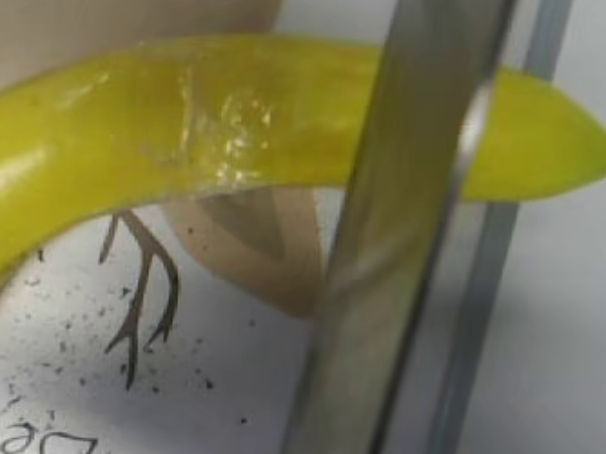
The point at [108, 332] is 0.0 cm above the work surface.
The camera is 23.0 cm above the work surface.
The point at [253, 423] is 0.0 cm above the work surface.
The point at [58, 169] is 3.3 cm above the work surface.
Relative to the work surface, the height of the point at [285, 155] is 3.3 cm.
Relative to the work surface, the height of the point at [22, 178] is 3.4 cm.
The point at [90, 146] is 3.3 cm above the work surface.
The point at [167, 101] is 3.2 cm above the work surface.
